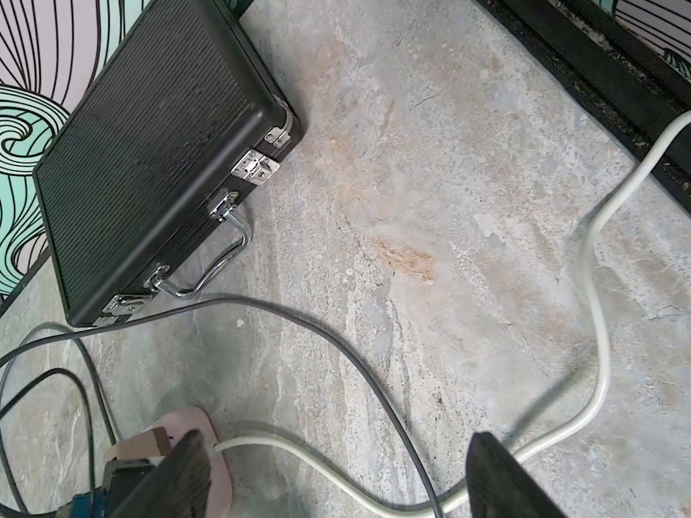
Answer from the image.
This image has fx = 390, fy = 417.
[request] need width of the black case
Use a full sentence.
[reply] The black case is approximately 30.2cm in width.
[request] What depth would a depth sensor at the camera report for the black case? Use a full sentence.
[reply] The distance between the lens and the black case is 35.8cm.
